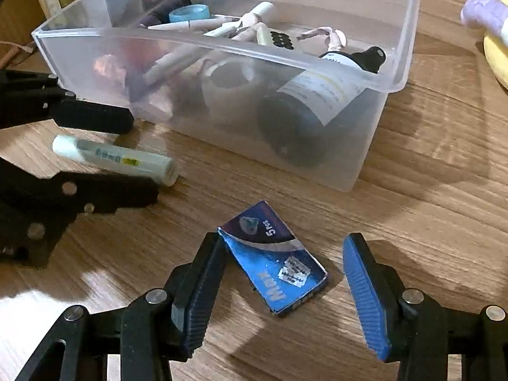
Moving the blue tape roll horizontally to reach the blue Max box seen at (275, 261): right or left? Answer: Right.
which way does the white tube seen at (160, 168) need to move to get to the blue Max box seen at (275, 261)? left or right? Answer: Right.
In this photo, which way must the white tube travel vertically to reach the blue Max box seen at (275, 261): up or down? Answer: Down.
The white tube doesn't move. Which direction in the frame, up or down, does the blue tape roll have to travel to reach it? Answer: Down.
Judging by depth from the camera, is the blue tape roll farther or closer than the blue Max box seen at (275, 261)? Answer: Farther.
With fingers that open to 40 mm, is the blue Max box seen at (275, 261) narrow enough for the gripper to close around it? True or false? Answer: True.
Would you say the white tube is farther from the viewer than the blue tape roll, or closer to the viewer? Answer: Closer.
